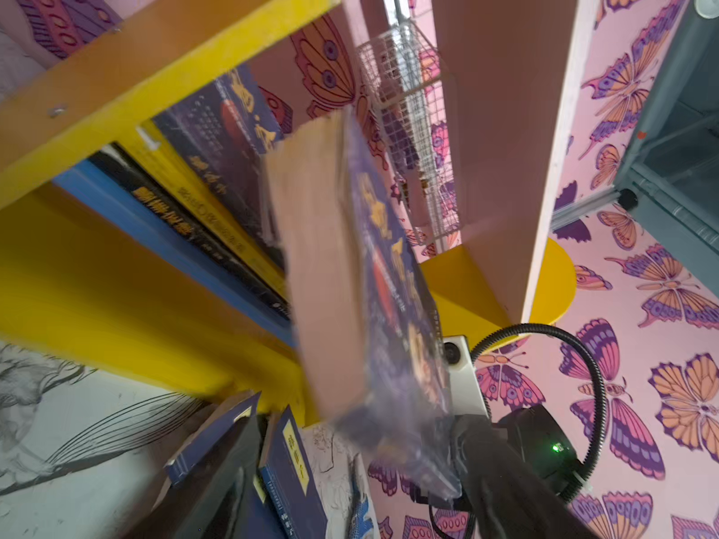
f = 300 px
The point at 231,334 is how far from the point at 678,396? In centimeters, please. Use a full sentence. The distance separating the point at 678,396 and the point at 231,334 is roughly 92 cm.
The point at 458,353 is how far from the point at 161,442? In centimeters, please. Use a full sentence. The distance separating the point at 161,442 and the point at 458,353 is roughly 30 cm.
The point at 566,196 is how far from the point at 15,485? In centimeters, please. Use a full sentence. The distance separating the point at 15,485 and the point at 566,196 is roughly 110 cm.
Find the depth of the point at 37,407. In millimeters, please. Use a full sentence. In camera coordinates, the point at 37,407 has a depth of 213 mm.
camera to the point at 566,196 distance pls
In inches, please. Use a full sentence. In this image, the depth of the point at 566,196 is roughly 34 in.
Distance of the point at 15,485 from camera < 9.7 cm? no
